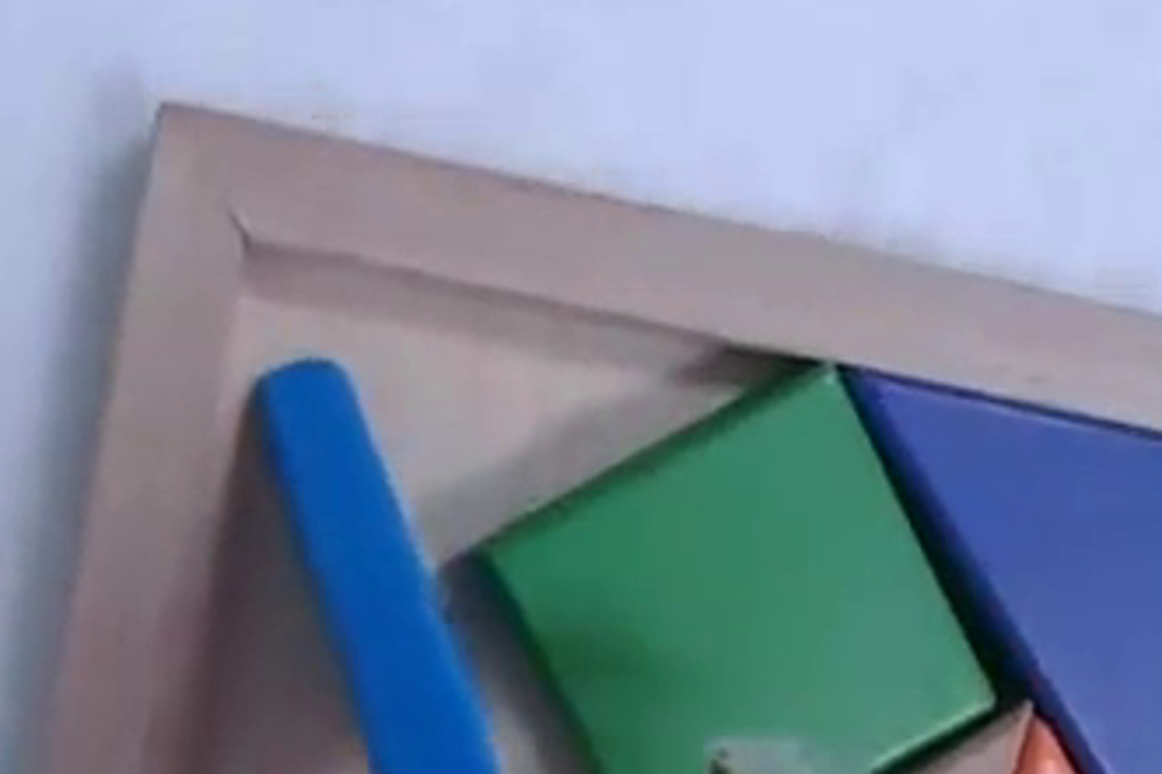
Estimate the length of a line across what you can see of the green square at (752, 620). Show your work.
Actual span ~ 3.4 cm
Endpoints: (569, 720), (914, 534)
Span in the image = sqrt((914 - 569)**2 + (720 - 534)**2) = 392 px
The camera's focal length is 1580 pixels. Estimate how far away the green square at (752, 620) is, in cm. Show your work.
Distance = focal length * actual span / span in the image = 1580 * 3.4 / 392 = 13.7 cm
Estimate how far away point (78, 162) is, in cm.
14.1
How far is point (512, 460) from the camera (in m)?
0.144
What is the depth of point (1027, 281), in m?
0.149
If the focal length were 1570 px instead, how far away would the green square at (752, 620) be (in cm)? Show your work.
Distance = focal length * actual span / span in the image = 1570 * 3.4 / 392 = 13.6 cm
